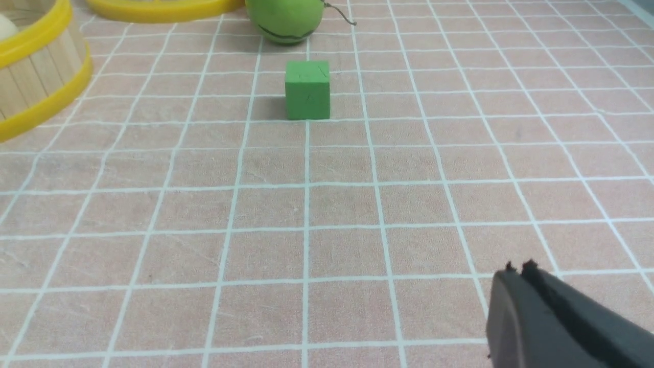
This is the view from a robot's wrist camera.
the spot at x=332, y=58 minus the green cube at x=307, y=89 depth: 3.9 inches.
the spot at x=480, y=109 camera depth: 15.8 inches.
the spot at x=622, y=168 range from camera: 13.5 inches.
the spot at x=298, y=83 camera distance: 14.3 inches.
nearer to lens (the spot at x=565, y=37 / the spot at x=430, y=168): The spot at x=430, y=168.
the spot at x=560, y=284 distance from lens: 3.9 inches.
